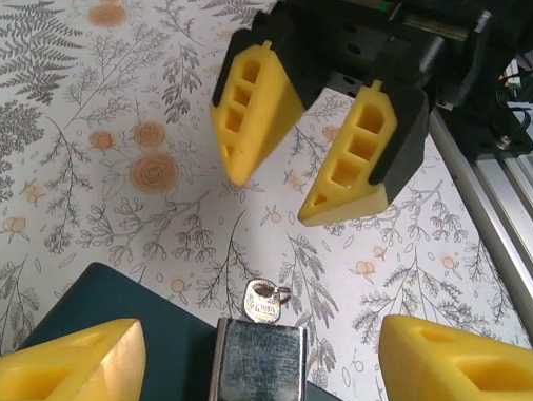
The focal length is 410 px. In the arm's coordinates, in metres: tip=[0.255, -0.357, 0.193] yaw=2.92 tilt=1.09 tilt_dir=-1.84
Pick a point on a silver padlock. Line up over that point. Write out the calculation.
Silver padlock: pixel (258, 375)
Going straight down, the gripper lands at: (252, 371)
Error right in the picture ≈ 0.001 m
Error up in the picture ≈ -0.001 m
Picture right, in the arm's axes = (cos(yaw), sin(yaw)) = (cos(2.92), sin(2.92)) = (-0.976, 0.220)
Picture up, in the arm's axes = (-sin(yaw), cos(yaw)) = (-0.220, -0.976)
Move = error right · picture right + error up · picture up = 0.001 · (-0.976, 0.220) + (-0.001) · (-0.220, -0.976) = (-0.001, 0.001) m
Goal = tip + move = (0.255, -0.357) + (-0.001, 0.001) = (0.254, -0.356) m
Length of the move = √((-0.001)² + 0.001²) = 0.001 m
Lined up before moving (within 0.02 m)? 0.001 < 0.02, so yes
